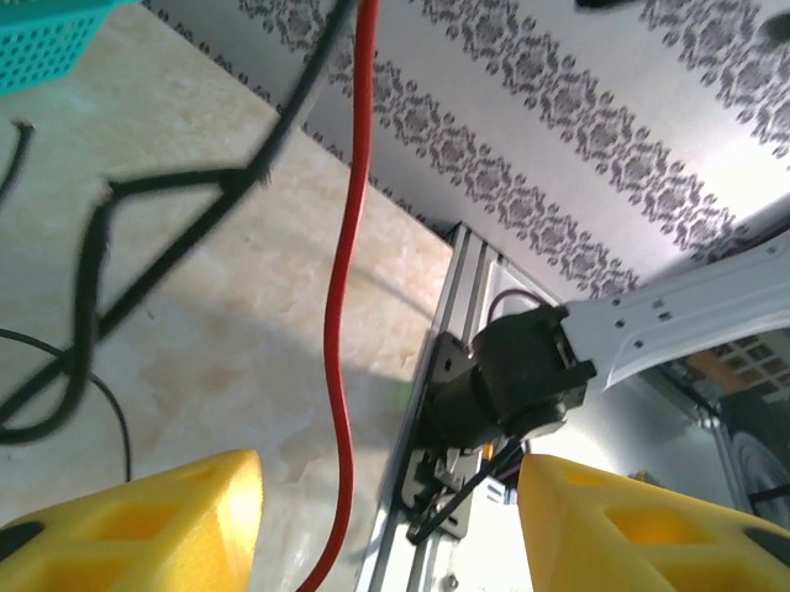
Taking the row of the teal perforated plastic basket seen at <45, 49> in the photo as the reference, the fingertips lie below it.
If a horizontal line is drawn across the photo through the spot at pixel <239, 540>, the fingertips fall above it.
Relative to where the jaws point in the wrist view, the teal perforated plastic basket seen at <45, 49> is 82 millimetres up.
